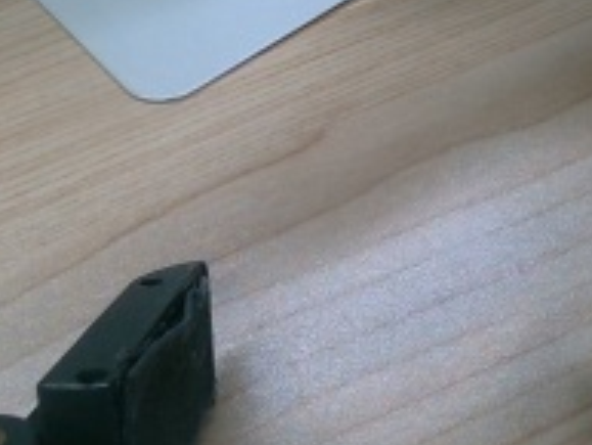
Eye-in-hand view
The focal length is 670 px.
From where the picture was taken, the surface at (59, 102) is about 14.4cm away.
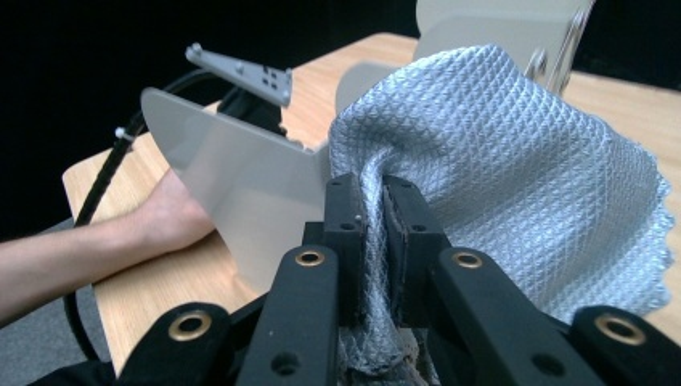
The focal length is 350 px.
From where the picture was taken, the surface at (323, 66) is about 60.6cm away.
